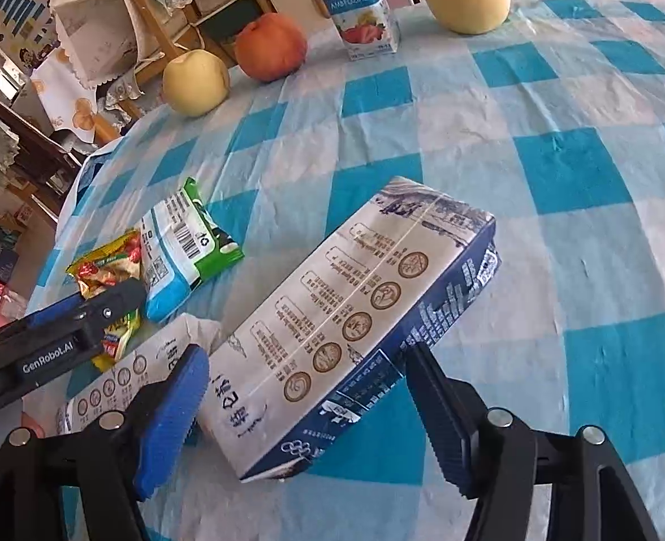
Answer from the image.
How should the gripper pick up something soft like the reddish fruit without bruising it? Close the fingers gently around its middle and use only as much force as needed to lift it.
What's the z-distance of the surface at (83, 48) from the camera? 0.923 m
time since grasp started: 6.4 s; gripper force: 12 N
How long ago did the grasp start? 6.4 seconds ago
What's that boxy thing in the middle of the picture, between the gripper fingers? It's a white and blue drink carton lying on its side.
Is the distance from the camera to the blue-and-white milk carton seen at (354, 315) smaller than the distance from the camera to the surface at (204, 96)? yes
Am I right that the surface at (475, 458) is closer to the camera than the surface at (520, 78), or not? yes
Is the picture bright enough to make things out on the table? Yes, the table is lit well enough to see the items clearly, though the image looks a little soft.
Quick sanity check: the surface at (241, 60) more than 0.1 m out from the camera? yes
